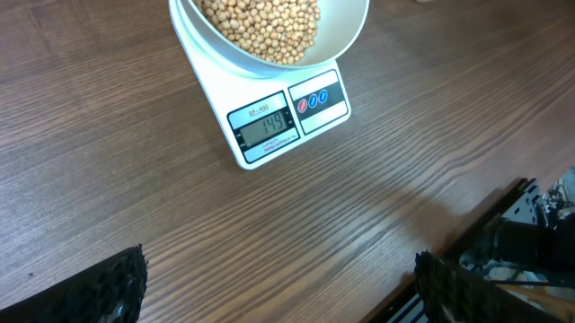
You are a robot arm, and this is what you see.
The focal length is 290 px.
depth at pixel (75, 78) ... 247 mm
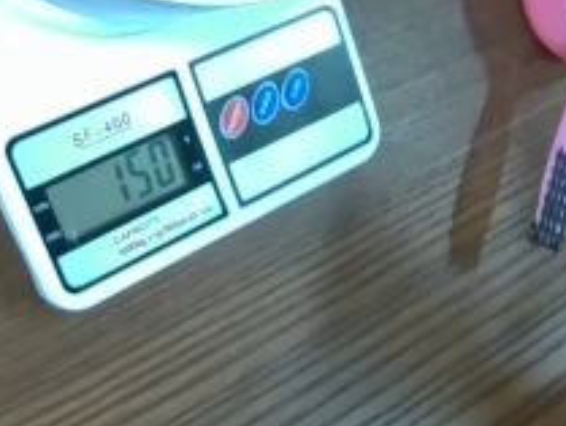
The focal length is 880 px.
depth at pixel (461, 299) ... 393 mm
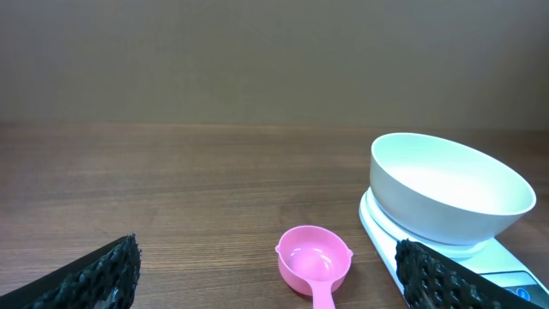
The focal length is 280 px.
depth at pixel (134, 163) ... 455 mm
